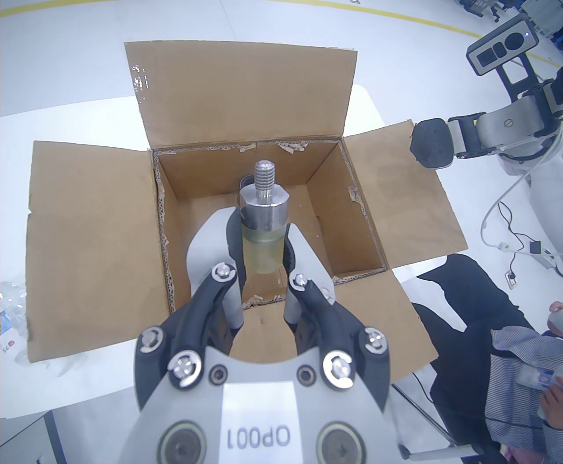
greater camera distance (the point at (391, 82), the point at (61, 378)) = the point at (391, 82)
real distance the point at (361, 347) to the box at (246, 106) = 304 mm
the point at (361, 347) depth = 70 mm
farther of the point at (295, 277) and the box at (246, 106) = the box at (246, 106)
depth at the point at (279, 14) = 1647 mm
